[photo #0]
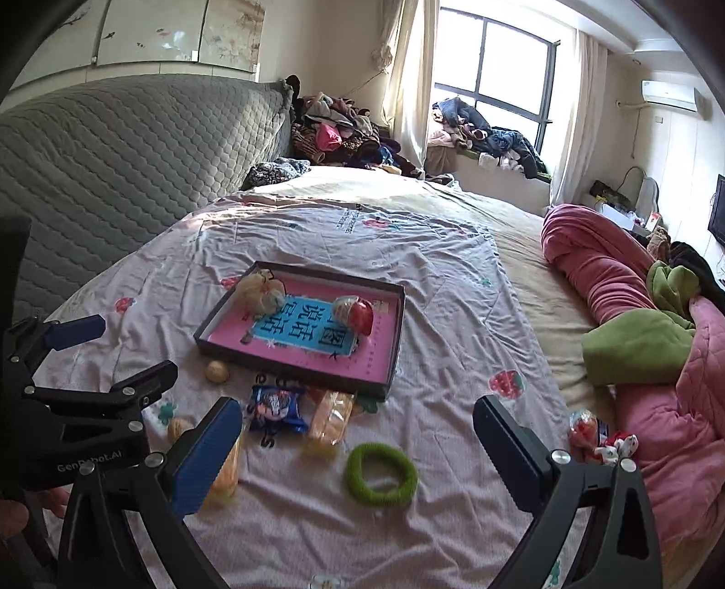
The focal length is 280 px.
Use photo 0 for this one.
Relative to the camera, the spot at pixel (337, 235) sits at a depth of 28.1 inches.
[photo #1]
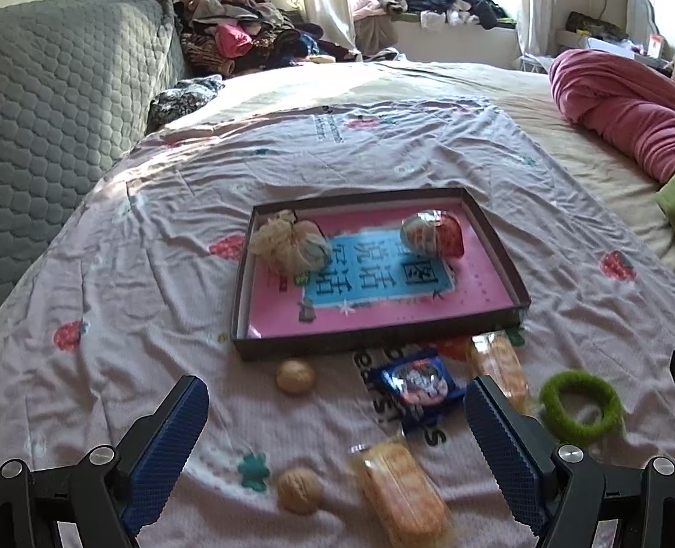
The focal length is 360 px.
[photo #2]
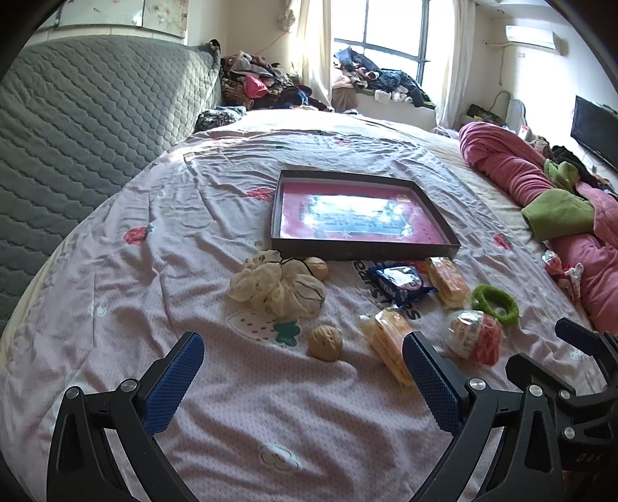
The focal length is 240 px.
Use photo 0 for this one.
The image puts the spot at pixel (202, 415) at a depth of 11.3 inches.
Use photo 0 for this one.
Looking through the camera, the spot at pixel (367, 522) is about 8.3 inches away.
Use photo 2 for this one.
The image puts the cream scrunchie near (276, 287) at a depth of 10.1 inches.
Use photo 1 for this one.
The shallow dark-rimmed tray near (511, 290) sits 14.9 inches from the camera.
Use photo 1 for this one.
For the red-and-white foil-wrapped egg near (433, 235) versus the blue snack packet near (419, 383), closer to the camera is the blue snack packet.
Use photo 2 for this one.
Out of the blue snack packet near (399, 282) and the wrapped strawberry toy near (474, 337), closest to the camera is the wrapped strawberry toy.
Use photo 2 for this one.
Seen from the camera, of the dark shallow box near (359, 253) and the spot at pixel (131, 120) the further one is the spot at pixel (131, 120).
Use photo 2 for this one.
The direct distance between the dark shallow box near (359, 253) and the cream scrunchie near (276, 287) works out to 5.1 inches.
